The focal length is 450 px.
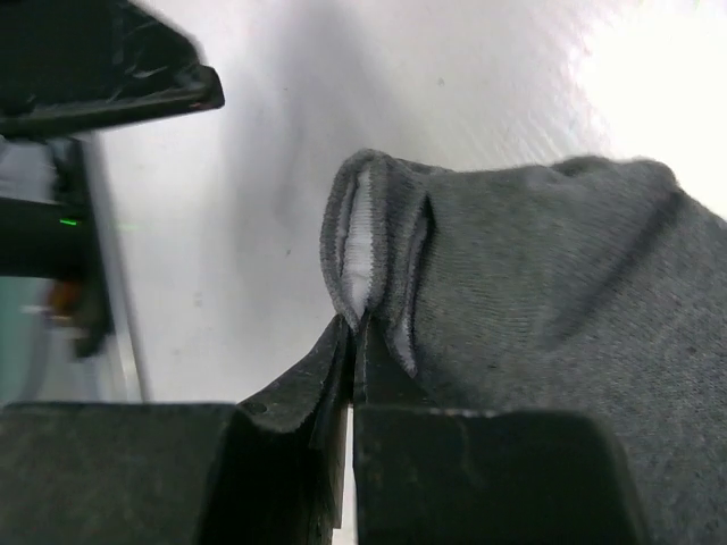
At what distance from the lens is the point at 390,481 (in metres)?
0.030

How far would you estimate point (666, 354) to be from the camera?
103mm

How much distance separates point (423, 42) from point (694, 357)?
13.3cm

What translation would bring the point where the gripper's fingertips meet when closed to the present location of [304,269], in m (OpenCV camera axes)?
(-0.025, -0.019, 0.050)

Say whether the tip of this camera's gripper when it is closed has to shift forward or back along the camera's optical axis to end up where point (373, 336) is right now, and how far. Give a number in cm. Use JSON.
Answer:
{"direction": "back", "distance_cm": 2.9}

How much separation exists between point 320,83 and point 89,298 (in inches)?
10.64

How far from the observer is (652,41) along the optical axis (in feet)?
0.377

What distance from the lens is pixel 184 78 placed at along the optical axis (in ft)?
0.342

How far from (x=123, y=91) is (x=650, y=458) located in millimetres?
147

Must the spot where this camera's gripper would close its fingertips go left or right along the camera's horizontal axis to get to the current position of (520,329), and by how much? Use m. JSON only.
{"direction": "right", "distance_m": 0.045}

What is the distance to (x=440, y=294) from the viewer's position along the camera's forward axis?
0.137 meters

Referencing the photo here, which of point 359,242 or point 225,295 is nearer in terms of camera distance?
point 359,242

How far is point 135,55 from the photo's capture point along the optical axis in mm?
100

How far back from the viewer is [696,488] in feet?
0.316

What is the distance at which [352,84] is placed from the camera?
186 millimetres

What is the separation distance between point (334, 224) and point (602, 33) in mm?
94

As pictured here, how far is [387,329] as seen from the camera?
0.455 ft

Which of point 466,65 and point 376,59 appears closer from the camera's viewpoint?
point 466,65

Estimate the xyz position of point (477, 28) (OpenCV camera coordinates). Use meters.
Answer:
(0.035, -0.081, 0.149)

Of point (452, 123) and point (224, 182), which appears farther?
point (224, 182)

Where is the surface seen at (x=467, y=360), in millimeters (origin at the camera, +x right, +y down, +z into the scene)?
(27, 26, 129)

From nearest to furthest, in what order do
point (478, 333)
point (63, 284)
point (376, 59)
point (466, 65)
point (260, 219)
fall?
1. point (478, 333)
2. point (466, 65)
3. point (376, 59)
4. point (260, 219)
5. point (63, 284)

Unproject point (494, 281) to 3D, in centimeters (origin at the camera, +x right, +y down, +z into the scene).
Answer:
(3.5, 0.3, 12.7)

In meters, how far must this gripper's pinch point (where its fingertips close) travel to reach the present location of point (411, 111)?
0.081

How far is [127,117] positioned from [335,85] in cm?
10.8

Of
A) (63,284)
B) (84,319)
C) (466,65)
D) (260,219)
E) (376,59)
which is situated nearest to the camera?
(466,65)

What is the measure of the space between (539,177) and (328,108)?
0.345ft
